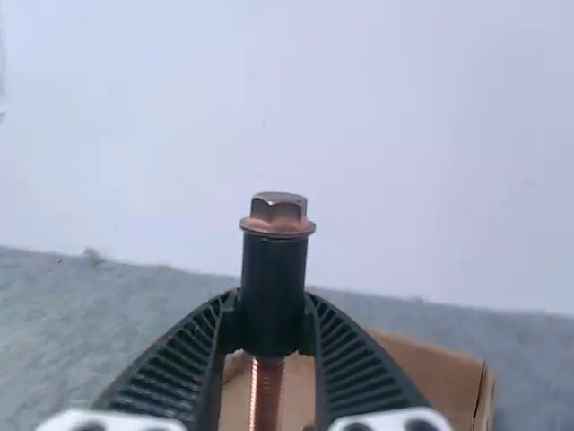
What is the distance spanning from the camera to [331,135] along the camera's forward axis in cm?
42.8

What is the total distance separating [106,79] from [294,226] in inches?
18.24

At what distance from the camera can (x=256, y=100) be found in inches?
17.45

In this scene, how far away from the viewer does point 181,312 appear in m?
0.424

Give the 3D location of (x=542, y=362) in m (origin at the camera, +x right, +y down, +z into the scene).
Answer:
(0.221, 0.127, 0.345)

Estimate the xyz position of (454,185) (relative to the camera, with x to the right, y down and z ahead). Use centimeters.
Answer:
(16.9, -2.7, 40.3)

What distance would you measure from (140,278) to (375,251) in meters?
0.288

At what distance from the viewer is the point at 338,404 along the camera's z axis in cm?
8.0

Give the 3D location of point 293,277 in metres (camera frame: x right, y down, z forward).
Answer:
(0.003, 0.018, 0.114)

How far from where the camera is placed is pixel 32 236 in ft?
1.943

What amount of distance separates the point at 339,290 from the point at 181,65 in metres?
0.312

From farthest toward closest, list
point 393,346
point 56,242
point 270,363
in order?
point 56,242
point 393,346
point 270,363

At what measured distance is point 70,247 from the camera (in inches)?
22.65

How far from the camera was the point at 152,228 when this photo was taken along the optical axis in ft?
1.727

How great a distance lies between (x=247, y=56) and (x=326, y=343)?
39.1 cm

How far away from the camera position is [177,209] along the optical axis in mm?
508

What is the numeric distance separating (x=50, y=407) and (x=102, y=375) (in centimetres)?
4.3

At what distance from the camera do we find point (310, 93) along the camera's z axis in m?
0.425

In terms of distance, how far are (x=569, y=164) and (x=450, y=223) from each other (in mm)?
113

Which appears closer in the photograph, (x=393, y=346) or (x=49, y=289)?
(x=393, y=346)

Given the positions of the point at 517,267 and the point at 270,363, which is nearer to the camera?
the point at 270,363

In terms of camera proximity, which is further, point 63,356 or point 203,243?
point 203,243

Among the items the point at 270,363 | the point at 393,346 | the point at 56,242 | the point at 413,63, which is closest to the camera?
the point at 270,363
